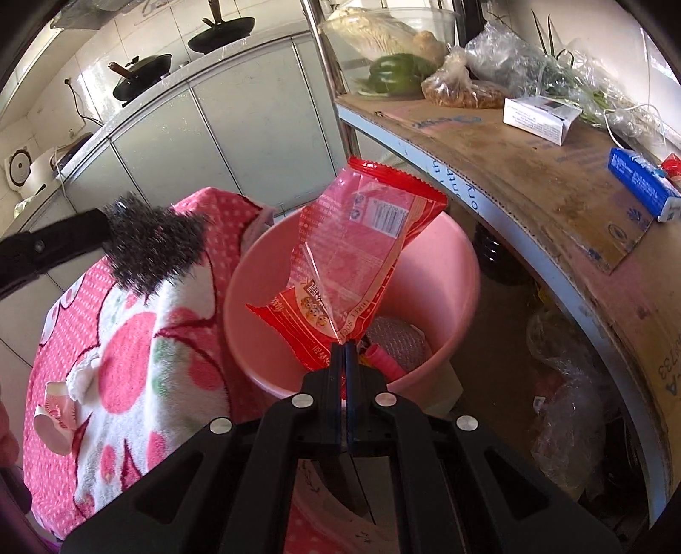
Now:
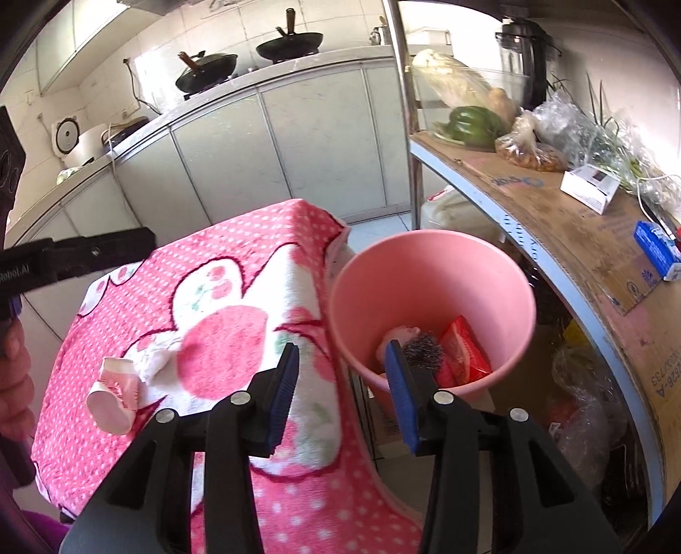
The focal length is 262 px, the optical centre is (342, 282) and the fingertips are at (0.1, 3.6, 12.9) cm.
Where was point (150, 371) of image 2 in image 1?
[76, 391]
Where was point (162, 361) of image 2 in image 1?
[87, 379]
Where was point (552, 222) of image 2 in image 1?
[489, 157]
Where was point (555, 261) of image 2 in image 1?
[497, 206]
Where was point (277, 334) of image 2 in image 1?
[155, 341]
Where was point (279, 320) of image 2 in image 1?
[159, 325]
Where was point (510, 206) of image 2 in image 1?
[434, 148]
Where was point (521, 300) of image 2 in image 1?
[465, 263]
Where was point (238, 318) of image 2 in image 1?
[139, 326]
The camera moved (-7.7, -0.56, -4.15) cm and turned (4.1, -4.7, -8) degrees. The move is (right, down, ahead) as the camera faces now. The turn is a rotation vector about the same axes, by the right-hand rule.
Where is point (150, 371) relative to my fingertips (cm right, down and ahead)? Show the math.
In image 1: (76, 391)
Lens distortion: too large to triangulate
Depth by eye ~ 19.1 cm
Right of the camera ~ -18.5 cm
Down from the camera ~ 8.6 cm
From the fingertips = (right, down, depth) - fingertips = (-18.5, 8.6, 19.1) - (0.1, 3.6, 12.9) = (-18.6, 5.0, 6.2) cm
Would the fingertips close on that exact spot? no
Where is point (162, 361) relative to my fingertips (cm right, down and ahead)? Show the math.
In image 1: (87, 379)
Lens distortion: too large to triangulate
Depth by eye ~ 20.7 cm
Right of the camera ~ -17.9 cm
Down from the camera ~ 7.9 cm
From the fingertips = (right, down, depth) - fingertips = (-17.9, 7.9, 20.7) - (0.1, 3.6, 12.9) = (-18.0, 4.3, 7.8) cm
Would the fingertips close on that exact spot? no
